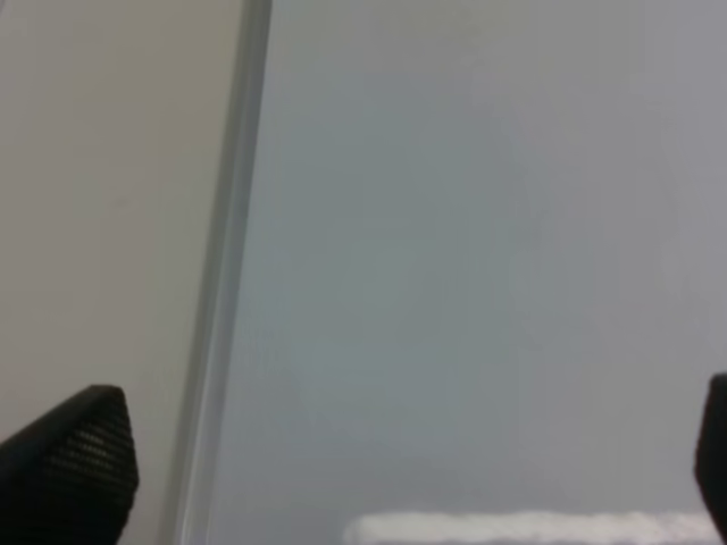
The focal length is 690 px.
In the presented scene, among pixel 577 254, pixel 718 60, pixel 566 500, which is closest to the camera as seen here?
pixel 566 500

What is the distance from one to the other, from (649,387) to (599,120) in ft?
0.59

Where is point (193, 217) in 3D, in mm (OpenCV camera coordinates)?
(-111, -34, 455)

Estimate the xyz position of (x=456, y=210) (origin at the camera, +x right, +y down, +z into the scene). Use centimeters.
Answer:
(6.0, -3.7, 44.2)

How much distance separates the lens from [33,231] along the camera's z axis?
45.8 cm

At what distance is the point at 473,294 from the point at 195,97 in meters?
0.25

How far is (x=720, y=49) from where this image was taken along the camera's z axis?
0.48m

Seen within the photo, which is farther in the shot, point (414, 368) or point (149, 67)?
point (149, 67)

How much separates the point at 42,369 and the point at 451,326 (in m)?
0.25

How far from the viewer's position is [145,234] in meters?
0.45

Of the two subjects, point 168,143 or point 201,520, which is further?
point 168,143

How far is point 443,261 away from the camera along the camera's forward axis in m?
0.43

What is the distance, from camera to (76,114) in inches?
19.49

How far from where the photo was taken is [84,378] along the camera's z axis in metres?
0.42

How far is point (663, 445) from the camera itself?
1.238 ft

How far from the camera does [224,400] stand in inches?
15.80

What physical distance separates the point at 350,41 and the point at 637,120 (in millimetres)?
207

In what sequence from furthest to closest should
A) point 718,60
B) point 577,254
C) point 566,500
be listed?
point 718,60 → point 577,254 → point 566,500

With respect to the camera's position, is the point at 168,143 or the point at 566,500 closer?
the point at 566,500

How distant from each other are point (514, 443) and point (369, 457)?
7.9 cm

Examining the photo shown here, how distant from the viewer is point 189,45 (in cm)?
51.9

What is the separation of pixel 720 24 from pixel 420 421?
0.35 m

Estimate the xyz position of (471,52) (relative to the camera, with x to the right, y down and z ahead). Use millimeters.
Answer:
(78, -153, 493)
